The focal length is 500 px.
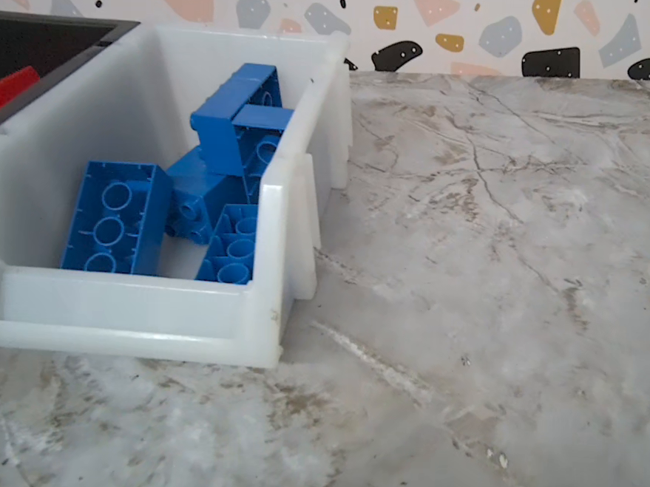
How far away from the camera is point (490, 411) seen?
20.0 cm

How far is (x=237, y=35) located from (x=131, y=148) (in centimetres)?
8.3

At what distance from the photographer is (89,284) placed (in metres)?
0.216

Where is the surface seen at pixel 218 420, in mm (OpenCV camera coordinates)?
(-40, 67, 217)

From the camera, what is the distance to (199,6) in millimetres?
474

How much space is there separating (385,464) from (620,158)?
0.271 metres

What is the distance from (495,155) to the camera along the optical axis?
1.115 feet

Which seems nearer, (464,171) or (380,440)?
(380,440)

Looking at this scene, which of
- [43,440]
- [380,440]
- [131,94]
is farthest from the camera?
[131,94]

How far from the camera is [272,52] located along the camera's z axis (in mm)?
305

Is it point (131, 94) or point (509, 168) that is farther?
point (509, 168)

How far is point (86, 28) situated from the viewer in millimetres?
327

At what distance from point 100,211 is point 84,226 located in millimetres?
11

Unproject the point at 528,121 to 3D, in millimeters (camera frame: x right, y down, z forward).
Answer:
(162, -92, 371)

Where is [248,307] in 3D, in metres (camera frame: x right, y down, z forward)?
(-0.026, 0.023, 0.201)

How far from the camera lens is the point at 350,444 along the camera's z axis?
200mm

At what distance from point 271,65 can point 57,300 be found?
0.162 meters

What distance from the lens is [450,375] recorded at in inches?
8.46

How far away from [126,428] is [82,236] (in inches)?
3.41

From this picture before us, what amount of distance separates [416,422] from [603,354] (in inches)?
3.72

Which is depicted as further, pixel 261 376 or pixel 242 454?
pixel 261 376

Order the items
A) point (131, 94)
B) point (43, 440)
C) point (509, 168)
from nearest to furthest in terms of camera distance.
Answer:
point (43, 440), point (131, 94), point (509, 168)

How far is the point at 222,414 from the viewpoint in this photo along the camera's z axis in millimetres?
218
